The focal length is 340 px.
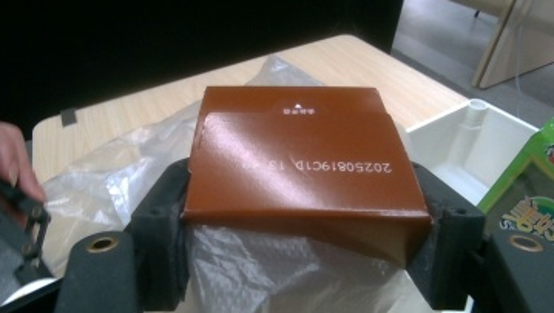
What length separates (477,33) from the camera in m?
2.074

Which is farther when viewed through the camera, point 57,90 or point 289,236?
point 57,90

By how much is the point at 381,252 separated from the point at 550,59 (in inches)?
85.16

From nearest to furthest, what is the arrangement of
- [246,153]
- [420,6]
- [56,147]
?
[246,153], [56,147], [420,6]

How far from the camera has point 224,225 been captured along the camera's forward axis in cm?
7.6

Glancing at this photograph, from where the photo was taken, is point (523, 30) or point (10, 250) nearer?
point (10, 250)

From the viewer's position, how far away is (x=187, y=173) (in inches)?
3.42

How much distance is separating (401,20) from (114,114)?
7.264 feet

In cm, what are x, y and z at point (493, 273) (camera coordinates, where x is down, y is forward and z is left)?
(2.2, 6.5, -4.1)

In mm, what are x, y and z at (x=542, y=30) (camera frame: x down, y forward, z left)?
(-496, 1356, -1038)

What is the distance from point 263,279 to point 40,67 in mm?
1309

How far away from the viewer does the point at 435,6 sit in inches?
93.91

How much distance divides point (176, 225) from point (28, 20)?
124.5 centimetres

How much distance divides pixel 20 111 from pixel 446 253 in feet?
4.680

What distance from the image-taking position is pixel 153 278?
0.234 feet

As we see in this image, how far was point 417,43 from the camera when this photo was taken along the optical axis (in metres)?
2.001

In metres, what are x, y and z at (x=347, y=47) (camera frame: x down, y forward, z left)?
(-0.209, 0.645, -0.134)

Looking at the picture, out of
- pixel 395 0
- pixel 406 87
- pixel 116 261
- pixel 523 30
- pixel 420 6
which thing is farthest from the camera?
pixel 420 6

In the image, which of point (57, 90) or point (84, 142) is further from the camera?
point (57, 90)

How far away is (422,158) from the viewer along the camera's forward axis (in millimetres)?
371

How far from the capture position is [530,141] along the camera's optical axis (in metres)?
0.253

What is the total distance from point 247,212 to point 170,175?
0.025 m

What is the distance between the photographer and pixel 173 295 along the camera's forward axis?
72 millimetres
